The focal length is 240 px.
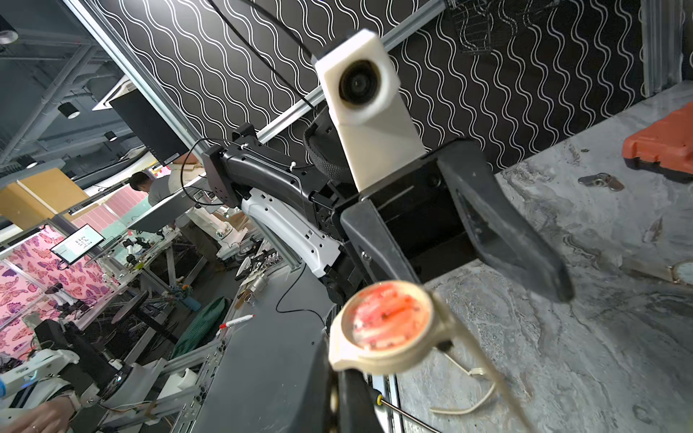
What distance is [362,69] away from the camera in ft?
0.378

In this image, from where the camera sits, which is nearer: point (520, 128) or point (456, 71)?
point (456, 71)

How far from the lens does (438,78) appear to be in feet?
1.932

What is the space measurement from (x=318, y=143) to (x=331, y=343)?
0.590 feet

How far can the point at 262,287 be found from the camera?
0.836 meters

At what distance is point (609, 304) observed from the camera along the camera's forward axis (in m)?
0.314

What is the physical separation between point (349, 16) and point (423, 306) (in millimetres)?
624

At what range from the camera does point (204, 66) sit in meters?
0.588

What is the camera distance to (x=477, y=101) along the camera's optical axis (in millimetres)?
610

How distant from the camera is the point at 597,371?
0.278m

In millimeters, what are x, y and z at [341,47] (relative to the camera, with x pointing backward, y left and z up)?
(-111, -3, 70)

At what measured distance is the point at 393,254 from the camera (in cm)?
11.0

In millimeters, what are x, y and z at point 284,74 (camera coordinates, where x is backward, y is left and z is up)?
(-589, 124, 312)

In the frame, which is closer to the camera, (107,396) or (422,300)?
(422,300)

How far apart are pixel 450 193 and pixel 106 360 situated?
1.055 meters

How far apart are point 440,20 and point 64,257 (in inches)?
156.23

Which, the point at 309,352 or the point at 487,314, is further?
the point at 309,352
